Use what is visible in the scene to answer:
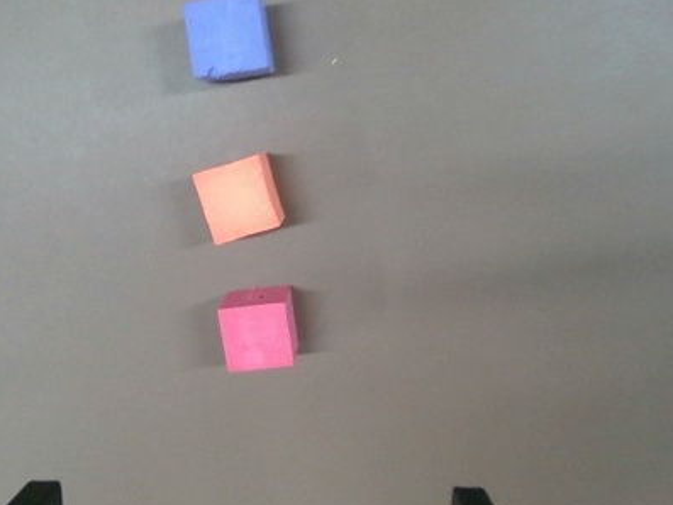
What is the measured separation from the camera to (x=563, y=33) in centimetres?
57.9

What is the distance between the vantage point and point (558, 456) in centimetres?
65.3

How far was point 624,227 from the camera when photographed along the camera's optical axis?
2.005 ft

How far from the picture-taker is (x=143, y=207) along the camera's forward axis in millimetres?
605

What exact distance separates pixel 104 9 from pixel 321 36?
0.192 m

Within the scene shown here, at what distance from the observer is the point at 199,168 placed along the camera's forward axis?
59.9cm

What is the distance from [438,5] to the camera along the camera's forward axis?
574mm

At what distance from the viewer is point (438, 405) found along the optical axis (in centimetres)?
64.3

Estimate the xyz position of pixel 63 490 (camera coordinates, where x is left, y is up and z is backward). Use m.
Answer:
(0.285, -0.249, -0.660)

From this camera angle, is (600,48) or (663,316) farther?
(663,316)

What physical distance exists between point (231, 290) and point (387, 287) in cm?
14.7

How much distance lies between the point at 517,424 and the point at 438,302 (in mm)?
148

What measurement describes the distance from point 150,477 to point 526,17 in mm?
563

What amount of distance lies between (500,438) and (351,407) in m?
0.150

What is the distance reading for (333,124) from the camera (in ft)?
1.944

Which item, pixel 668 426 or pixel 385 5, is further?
pixel 668 426

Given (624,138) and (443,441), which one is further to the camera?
(443,441)

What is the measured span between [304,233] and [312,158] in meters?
0.069

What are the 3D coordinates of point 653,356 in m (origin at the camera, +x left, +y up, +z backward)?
(-0.299, -0.099, -0.634)

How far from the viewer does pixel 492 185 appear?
603 millimetres

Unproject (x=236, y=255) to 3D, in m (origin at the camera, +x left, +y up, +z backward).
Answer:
(0.095, -0.003, -0.615)
